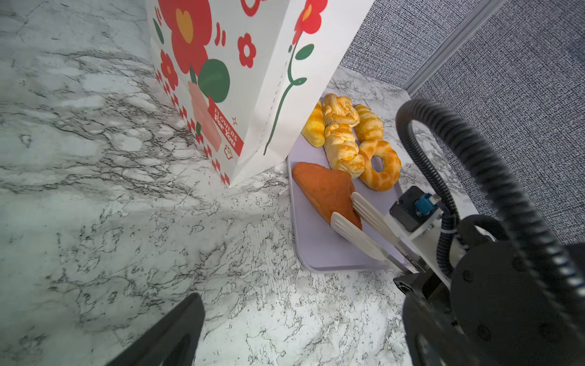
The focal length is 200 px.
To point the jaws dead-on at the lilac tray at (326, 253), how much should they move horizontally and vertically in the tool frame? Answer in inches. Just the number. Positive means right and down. 1.6, 5.2
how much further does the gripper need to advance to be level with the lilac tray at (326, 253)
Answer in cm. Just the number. 17.1
